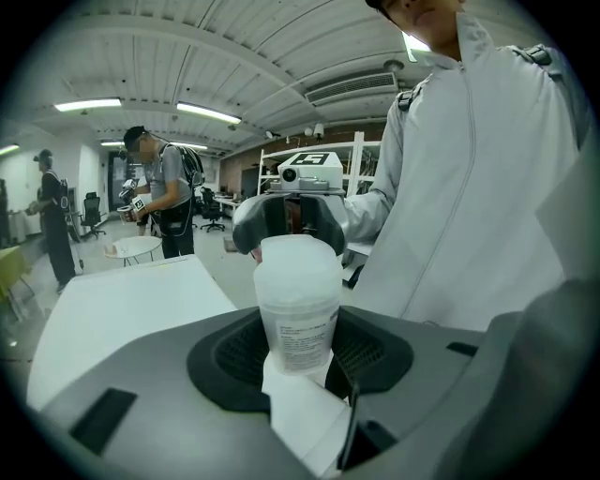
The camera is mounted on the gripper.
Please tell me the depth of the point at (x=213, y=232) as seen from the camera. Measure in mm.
The point at (x=213, y=232) sits about 3656 millimeters away.

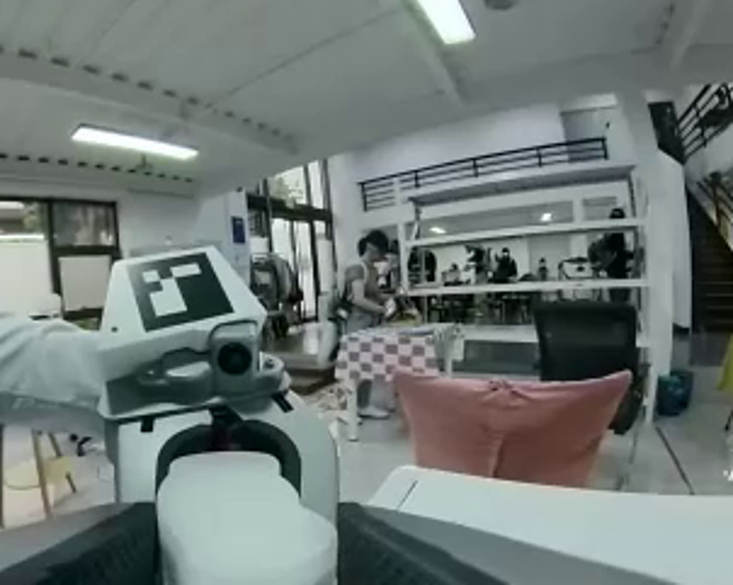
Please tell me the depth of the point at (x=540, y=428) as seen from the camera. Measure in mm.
The point at (x=540, y=428) sits about 945 millimeters away.

